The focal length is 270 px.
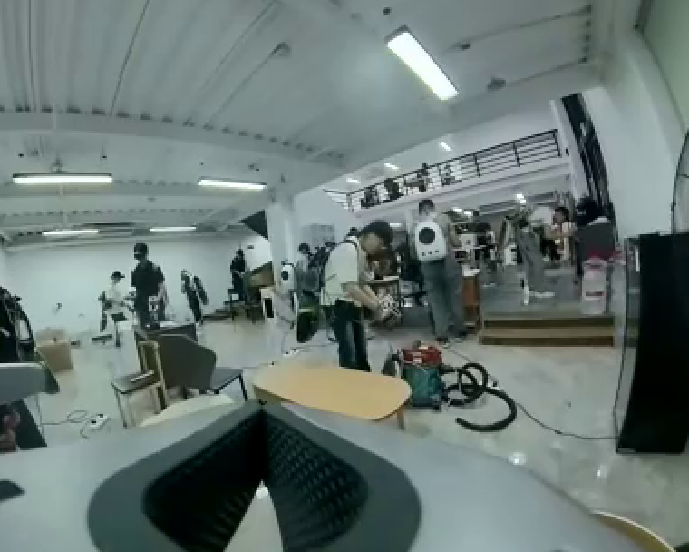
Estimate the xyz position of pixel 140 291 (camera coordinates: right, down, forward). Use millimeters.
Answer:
(-2197, 188, 2445)

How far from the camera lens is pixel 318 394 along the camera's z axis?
1496 mm

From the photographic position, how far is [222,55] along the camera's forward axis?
1.731m

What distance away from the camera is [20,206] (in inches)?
97.47

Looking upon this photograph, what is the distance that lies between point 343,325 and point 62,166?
13.118 feet

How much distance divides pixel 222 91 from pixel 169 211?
3.279 meters

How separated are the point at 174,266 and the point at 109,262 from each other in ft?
4.805

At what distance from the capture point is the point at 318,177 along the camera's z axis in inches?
197.84

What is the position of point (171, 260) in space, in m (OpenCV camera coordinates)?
(-3.290, -0.292, 4.554)

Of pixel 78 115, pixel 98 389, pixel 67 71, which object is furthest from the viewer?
pixel 98 389

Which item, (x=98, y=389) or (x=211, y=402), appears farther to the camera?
(x=98, y=389)

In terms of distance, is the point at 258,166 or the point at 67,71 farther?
the point at 258,166

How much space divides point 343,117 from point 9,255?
658.2cm

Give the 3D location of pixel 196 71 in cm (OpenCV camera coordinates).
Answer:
(-117.4, -180.5, 179.9)

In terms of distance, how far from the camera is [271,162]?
4.245 metres

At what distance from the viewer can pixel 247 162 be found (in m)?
4.062

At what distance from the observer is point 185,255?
4758 mm

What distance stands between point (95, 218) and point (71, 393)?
3389mm

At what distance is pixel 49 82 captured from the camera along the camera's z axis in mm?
1082

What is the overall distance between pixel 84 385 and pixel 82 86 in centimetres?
347.9

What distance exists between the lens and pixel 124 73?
144.7cm

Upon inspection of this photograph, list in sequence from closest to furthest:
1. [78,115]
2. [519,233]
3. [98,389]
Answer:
[78,115], [98,389], [519,233]
